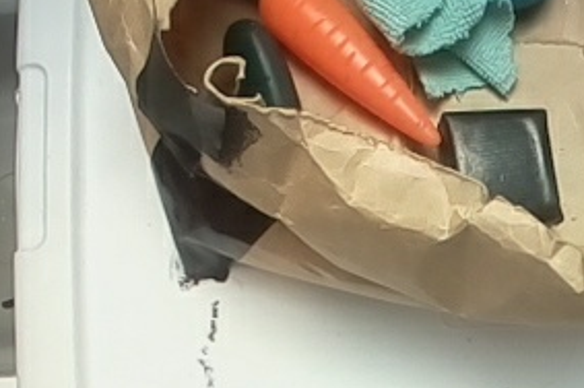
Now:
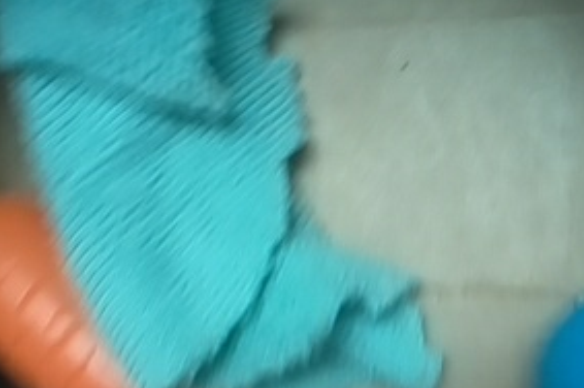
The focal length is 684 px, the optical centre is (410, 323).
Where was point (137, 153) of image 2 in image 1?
out of view
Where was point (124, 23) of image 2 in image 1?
out of view
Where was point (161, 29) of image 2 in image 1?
out of view
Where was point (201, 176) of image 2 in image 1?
out of view
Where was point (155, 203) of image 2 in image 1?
out of view
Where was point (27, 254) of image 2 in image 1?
out of view
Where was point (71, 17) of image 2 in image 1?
out of view
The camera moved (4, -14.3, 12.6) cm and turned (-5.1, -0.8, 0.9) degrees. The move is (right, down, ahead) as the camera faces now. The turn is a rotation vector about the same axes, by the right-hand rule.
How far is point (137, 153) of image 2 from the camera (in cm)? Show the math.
In image 1: out of view, so can't triangulate
Estimated depth ≈ 12.3 cm
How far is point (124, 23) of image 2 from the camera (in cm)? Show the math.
In image 1: out of view, so can't triangulate
Estimated depth ≈ 11.6 cm
